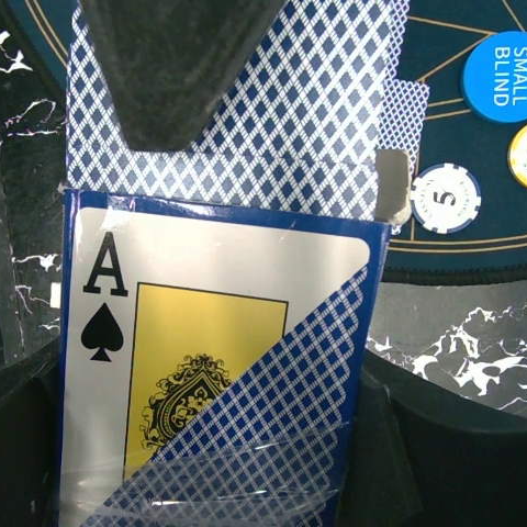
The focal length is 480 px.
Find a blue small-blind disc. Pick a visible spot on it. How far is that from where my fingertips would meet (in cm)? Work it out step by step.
Where the fingertips would meet: at (203, 329), depth ≈ 14.9 cm
Blue small-blind disc: at (511, 70), depth ≈ 26.2 cm
Ahead = object depth - fingertip depth = 26.2 - 14.9 = 11.3 cm
Right of the fingertips ≈ 17.0 cm
Down from the fingertips ≈ -12.9 cm
Distance = √(ahead² + right² + down²) = √(11.3² + 17.0² + (-12.9)²) = 24.1 cm
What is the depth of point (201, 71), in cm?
7.1
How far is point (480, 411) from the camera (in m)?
0.08
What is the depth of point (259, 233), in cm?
9.3
